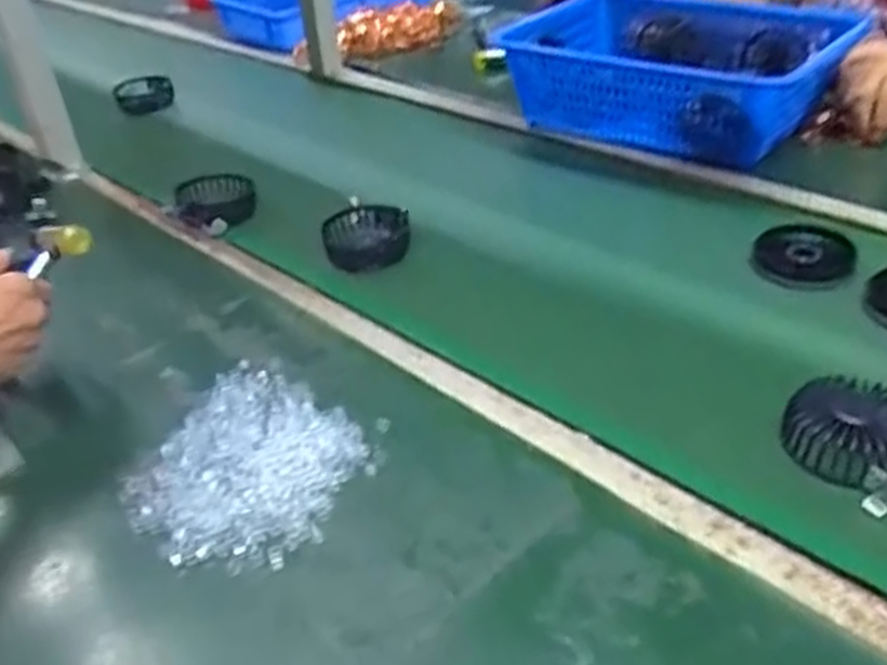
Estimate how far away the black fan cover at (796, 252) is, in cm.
78.4
